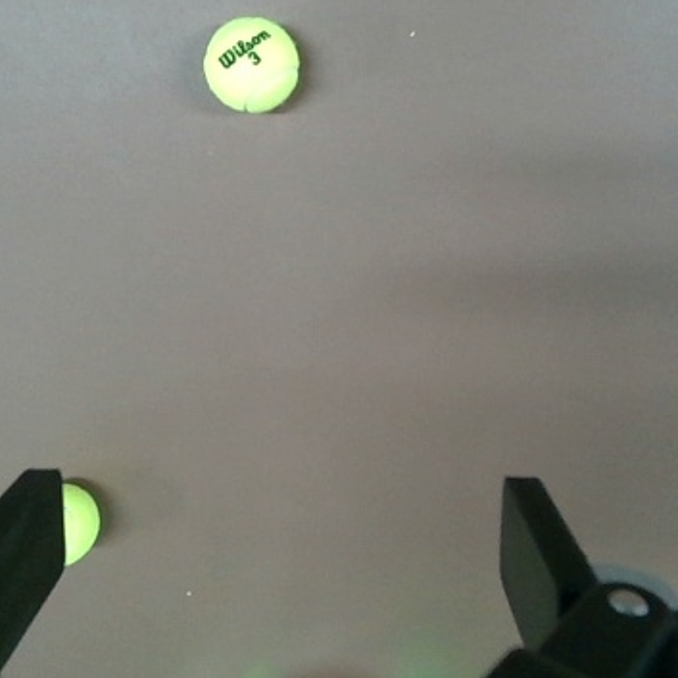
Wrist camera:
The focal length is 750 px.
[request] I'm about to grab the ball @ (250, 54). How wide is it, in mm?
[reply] 68 millimeters
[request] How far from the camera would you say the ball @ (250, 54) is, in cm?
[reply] 51.9 centimeters
